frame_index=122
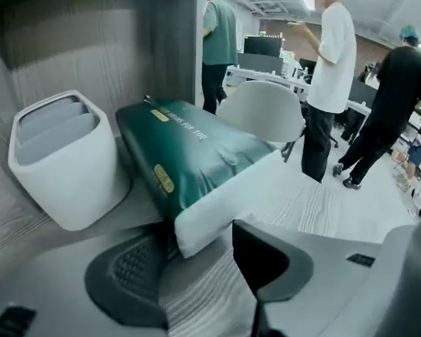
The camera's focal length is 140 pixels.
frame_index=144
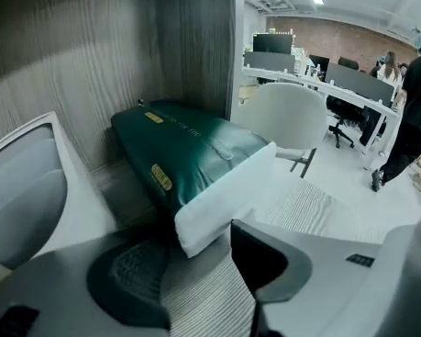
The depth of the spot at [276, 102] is 463 mm.
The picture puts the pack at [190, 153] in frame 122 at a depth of 86 mm.
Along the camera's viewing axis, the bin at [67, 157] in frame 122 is 69 mm out.
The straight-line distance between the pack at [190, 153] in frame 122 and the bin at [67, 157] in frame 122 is 90 mm.
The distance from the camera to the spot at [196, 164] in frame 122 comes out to 81 mm.
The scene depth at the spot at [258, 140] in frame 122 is 99 mm.
